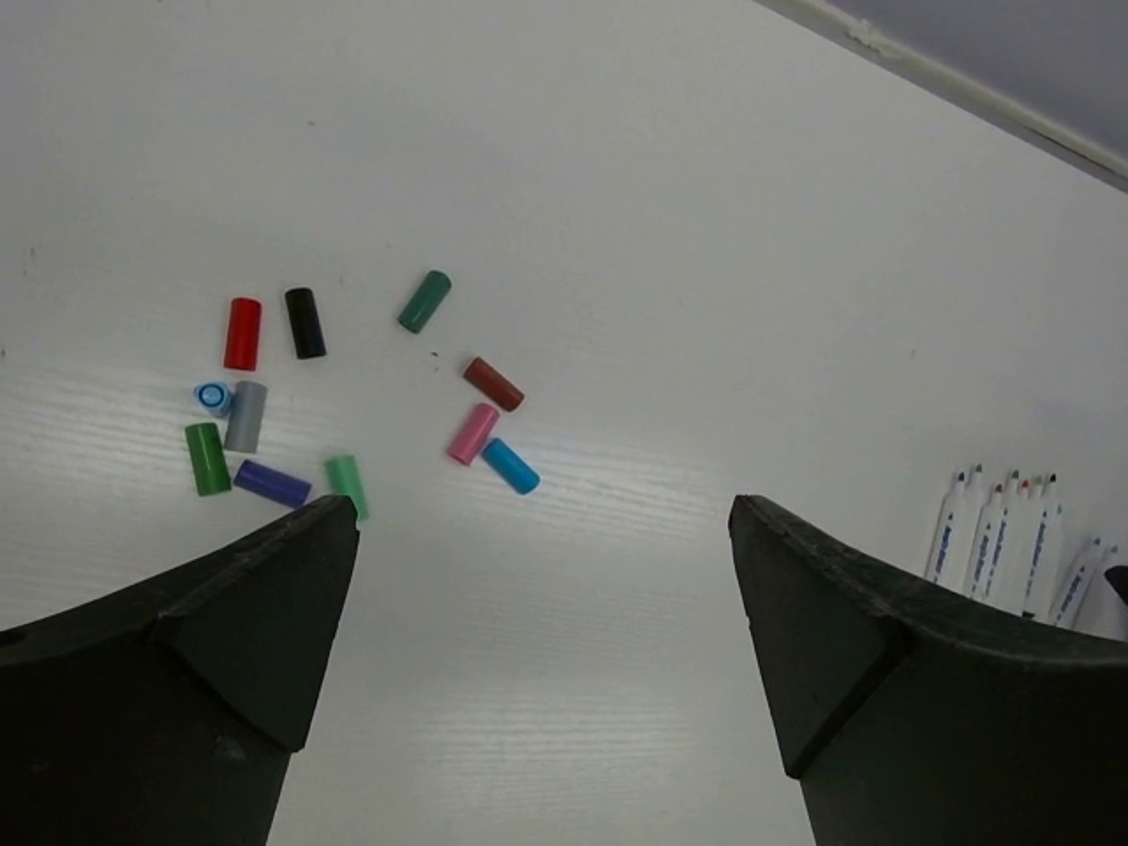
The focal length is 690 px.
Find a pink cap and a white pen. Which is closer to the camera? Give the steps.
Pink cap: at (476, 430), depth ≈ 33.3 cm
White pen: at (954, 503), depth ≈ 45.9 cm
Comparison: 33.3 < 45.9
Closer to the camera: pink cap
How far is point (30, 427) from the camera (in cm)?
26.7
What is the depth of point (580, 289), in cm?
36.5
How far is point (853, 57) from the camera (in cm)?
45.3
